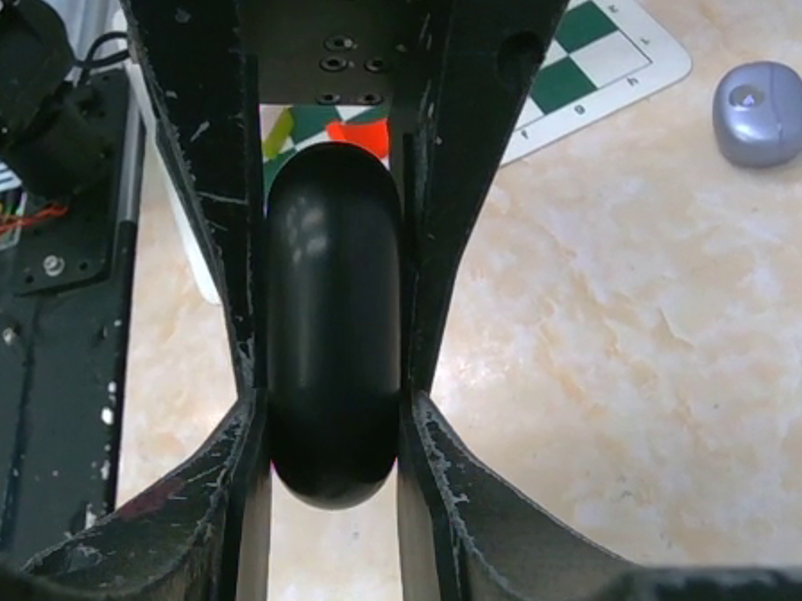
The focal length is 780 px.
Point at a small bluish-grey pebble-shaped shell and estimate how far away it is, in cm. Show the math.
Location: (761, 113)
Edge pixels: (762, 61), (762, 169)
Size in the image = 169 - 61 = 108 px
True size ≈ 6.1 cm
Distance = focal length × true size / size in the image = 780 × 6.1 / 108 = 44.1 cm
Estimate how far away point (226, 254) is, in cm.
13.6
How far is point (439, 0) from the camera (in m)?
0.123
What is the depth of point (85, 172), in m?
0.537
